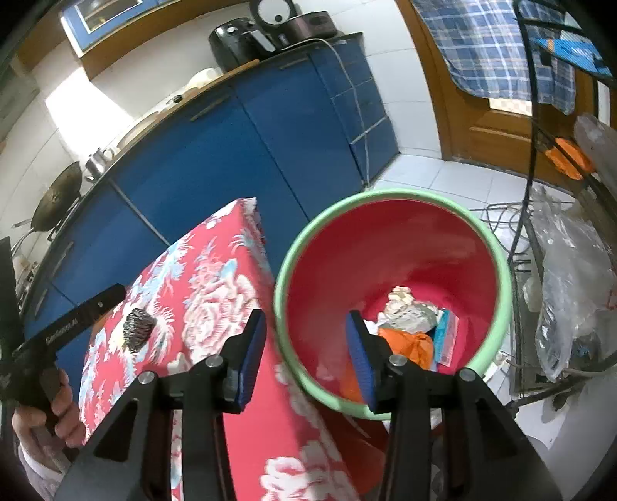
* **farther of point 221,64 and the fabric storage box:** no fabric storage box visible
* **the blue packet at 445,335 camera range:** 315 mm
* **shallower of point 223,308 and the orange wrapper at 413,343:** point 223,308
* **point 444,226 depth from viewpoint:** 243 mm
